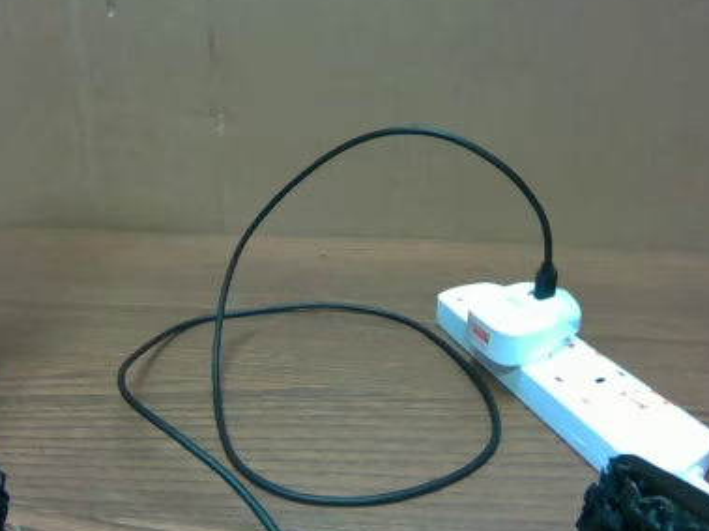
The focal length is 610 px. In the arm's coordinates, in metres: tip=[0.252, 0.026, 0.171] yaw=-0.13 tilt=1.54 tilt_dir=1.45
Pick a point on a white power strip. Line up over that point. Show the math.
White power strip: pixel (595, 393)
Spot straight below the gripper: below the picture
Offset right in the picture ≈ 0.165 m
Offset up in the picture ≈ 0.218 m
Picture right, in the arm's axes = (cos(yaw), sin(yaw)) = (cos(-0.13), sin(-0.13)) = (0.992, -0.130)
Picture up, in the arm's axes = (-sin(yaw), cos(yaw)) = (0.130, 0.992)
Move = offset right × picture right + offset up × picture up = 0.165 × (0.992, -0.130) + 0.218 × (0.130, 0.992) = (0.192, 0.195) m
Goal = tip + move = (0.252, 0.026) + (0.192, 0.195) = (0.444, 0.221) m
Distance to move = √(0.192² + 0.195²) = 0.274 m
Lined up before moving (within 0.02 m)? 0.274 ≥ 0.02, so no
